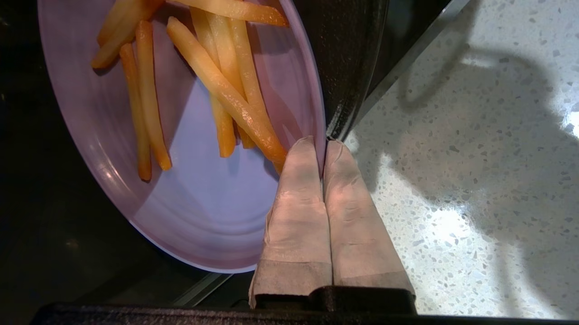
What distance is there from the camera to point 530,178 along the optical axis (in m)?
0.164

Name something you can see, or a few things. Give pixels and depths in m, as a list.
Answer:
- counter (475, 189): 0.181 m

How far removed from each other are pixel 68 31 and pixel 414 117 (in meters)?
0.228

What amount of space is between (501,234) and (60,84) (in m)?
0.302

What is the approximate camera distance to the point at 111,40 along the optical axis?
17.9 cm

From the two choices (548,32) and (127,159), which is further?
(127,159)

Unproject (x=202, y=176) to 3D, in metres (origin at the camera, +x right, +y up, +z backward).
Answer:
(-0.058, -0.009, -0.192)

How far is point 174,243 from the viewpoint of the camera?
193 millimetres

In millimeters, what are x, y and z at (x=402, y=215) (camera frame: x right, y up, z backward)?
(81, -38, -211)

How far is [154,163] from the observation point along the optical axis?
205 mm

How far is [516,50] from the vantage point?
0.152 meters

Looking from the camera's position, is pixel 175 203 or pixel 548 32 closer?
pixel 548 32

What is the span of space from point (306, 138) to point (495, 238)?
0.487ft

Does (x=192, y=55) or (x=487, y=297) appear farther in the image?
(x=487, y=297)

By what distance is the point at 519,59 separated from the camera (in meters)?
0.152

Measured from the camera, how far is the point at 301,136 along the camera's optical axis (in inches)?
5.35

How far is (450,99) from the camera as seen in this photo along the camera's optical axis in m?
0.174

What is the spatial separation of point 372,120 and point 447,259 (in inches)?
4.39
